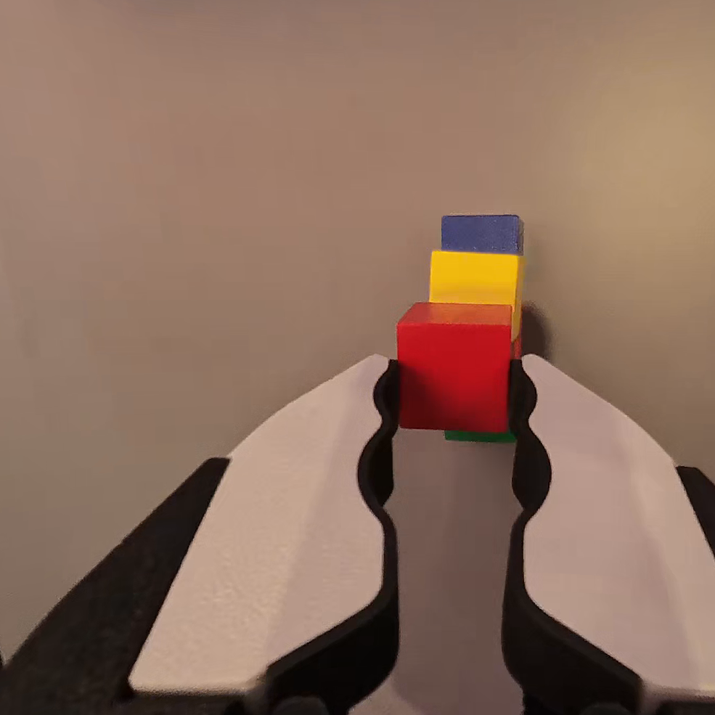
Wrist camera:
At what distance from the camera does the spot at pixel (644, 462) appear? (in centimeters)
8.7 cm
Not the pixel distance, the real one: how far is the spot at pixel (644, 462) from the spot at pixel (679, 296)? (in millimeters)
129 mm
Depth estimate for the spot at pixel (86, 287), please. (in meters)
0.274 m
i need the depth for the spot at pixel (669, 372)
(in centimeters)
19.5 cm
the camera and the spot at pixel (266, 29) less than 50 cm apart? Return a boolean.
true
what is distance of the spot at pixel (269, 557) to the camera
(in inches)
3.1 in
